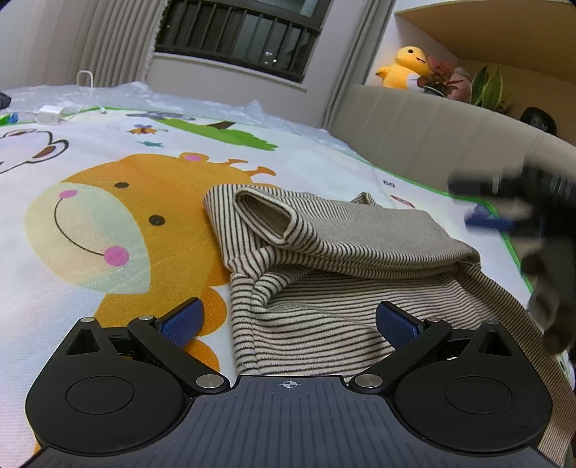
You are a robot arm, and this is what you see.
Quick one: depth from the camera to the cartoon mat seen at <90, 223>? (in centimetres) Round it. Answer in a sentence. The camera sees the cartoon mat seen at <90, 223> at a depth of 16 centimetres.
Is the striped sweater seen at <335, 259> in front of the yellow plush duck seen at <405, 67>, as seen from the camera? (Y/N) Y
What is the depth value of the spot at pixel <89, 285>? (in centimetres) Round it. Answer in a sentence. The range from the camera to the spot at pixel <89, 285> is 12 centimetres.
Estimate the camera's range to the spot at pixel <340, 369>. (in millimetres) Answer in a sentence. The spot at pixel <340, 369> lies at roughly 129 millimetres from the camera.
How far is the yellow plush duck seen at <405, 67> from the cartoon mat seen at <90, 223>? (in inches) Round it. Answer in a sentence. A string stretched from the yellow plush duck seen at <405, 67> to the cartoon mat seen at <90, 223> would measure 56 inches.
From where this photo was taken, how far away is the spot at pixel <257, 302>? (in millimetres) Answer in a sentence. The spot at pixel <257, 302> sits 144 millimetres from the camera.
